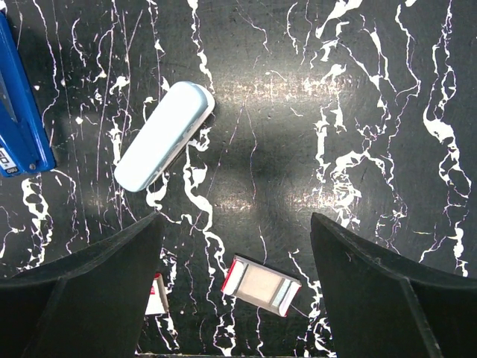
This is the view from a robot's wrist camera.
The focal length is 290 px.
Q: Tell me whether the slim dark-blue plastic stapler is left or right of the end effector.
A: left
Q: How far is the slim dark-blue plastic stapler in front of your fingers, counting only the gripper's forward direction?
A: approximately 10.5 centimetres
